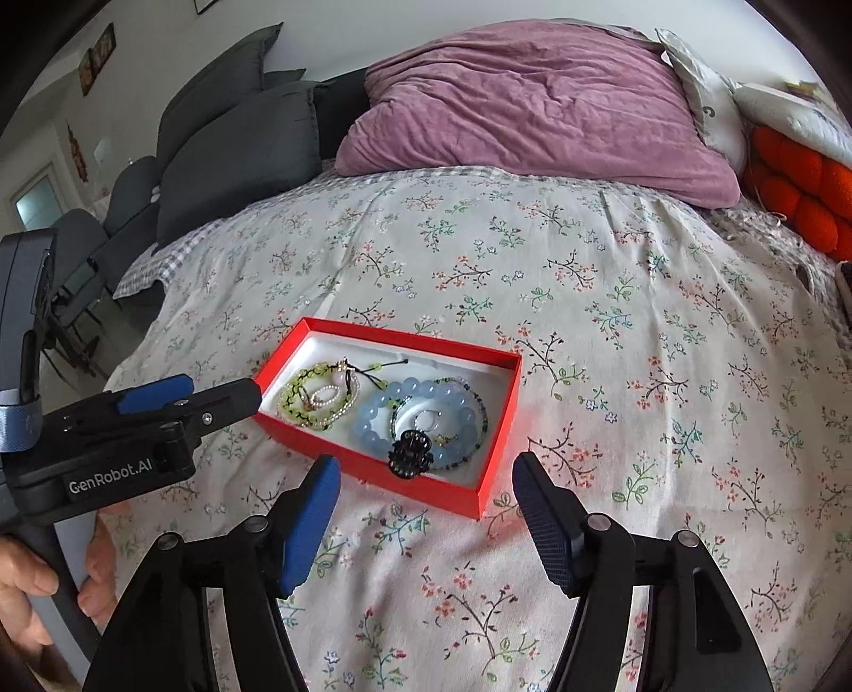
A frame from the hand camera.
**Tell me the width of the black hair clip in the real world. Answer in millimeters.**
Around 25 millimeters across.

**Which is closer to where the photo was taken from, the floral bedspread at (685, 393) or the black hair clip?**
The black hair clip is in front.

**Next, the distance between the red box at (442, 493) and the floral bedspread at (685, 393). Answer in millimeters.**
Looks like 211 millimeters.

